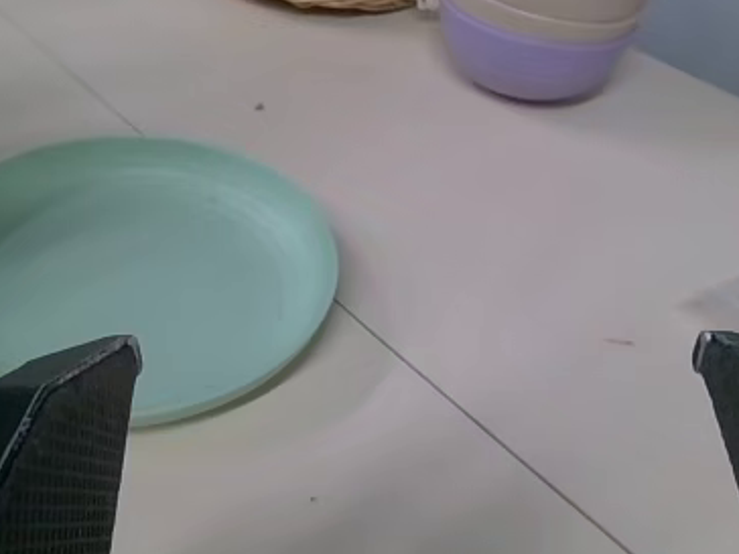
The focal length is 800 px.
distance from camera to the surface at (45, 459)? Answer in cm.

6.9 cm, roughly.

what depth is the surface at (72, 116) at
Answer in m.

It's 0.485 m away.

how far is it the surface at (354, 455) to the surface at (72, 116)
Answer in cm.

They're about 29.8 cm apart.

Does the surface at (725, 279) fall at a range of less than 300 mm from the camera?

No

